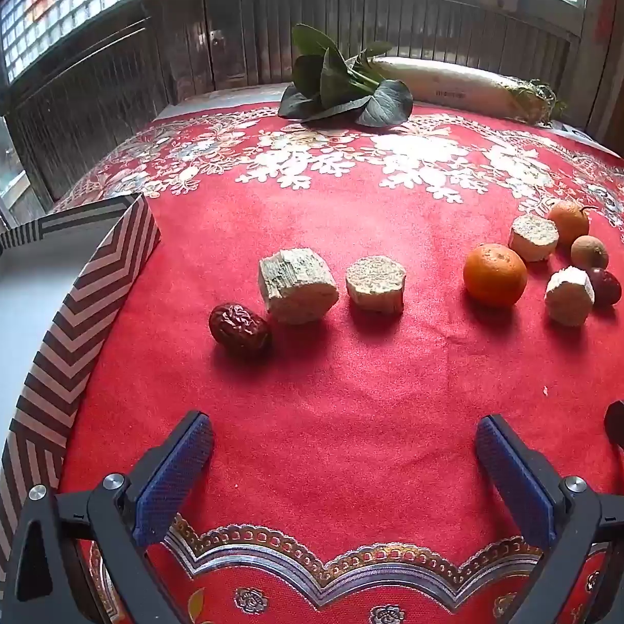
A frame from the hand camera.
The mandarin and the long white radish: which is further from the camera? The long white radish
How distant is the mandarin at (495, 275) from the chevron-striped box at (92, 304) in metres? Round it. 0.19 m
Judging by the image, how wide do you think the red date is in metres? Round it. 0.02 m
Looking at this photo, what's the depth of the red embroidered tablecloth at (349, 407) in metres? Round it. 0.12 m
